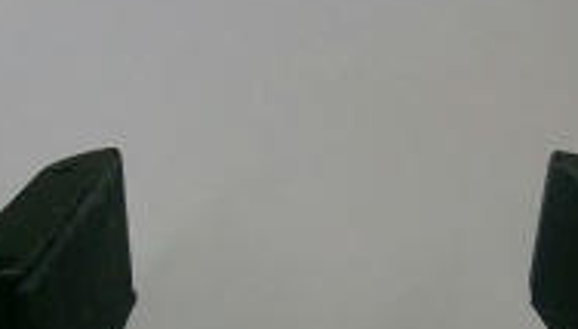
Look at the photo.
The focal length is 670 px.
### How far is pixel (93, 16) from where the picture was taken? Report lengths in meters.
0.259 m

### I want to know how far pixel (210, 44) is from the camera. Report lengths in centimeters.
25.1 cm

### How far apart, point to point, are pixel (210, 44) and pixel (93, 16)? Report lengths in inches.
1.9 in

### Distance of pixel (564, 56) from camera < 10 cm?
no

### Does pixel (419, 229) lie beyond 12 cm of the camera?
yes

